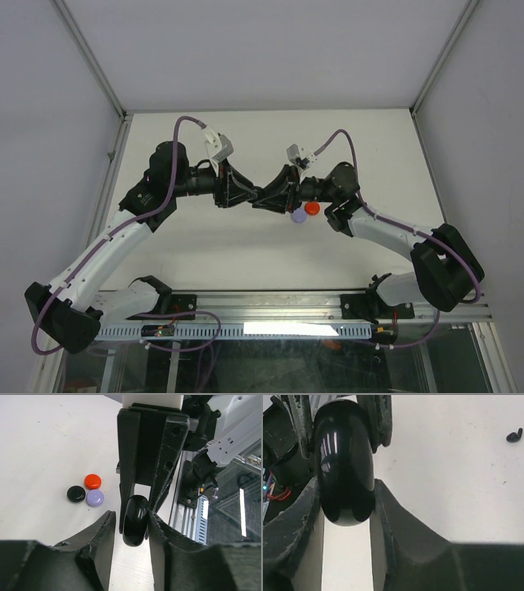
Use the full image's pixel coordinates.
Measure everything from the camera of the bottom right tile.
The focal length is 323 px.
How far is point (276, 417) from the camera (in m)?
0.456
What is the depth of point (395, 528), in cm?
8.9
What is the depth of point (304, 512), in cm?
10.2
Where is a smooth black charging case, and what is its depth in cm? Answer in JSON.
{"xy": [345, 465], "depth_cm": 10.7}
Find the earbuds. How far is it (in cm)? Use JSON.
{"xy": [512, 437], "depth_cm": 47.1}
